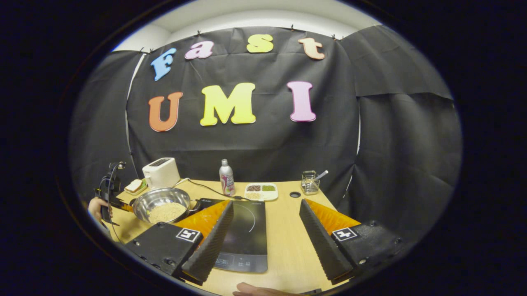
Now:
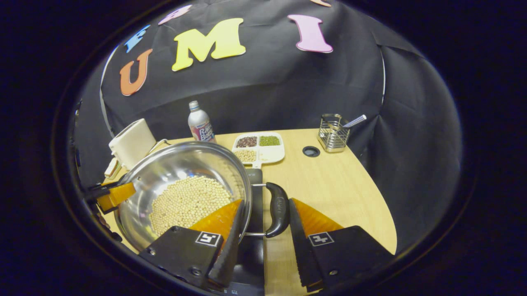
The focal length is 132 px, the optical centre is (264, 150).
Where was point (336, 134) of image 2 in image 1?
[313, 183]
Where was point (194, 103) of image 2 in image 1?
[225, 161]
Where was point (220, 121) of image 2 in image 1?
[233, 172]
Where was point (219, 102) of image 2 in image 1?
[235, 159]
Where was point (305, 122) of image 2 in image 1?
[295, 175]
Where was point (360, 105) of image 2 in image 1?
[337, 159]
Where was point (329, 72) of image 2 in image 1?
[313, 136]
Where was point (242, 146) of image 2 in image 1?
[251, 191]
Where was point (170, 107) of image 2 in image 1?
[195, 154]
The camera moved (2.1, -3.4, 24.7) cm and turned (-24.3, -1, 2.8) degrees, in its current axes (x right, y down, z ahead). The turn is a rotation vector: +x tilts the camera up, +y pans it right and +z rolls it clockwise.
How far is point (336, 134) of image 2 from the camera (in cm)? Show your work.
Match in image 1: (313, 183)
Lens distortion: too large to triangulate
Estimated depth ≈ 33.4 cm
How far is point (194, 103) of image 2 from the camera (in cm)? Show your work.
Match in image 1: (225, 161)
Lens distortion: too large to triangulate
Estimated depth ≈ 30.3 cm
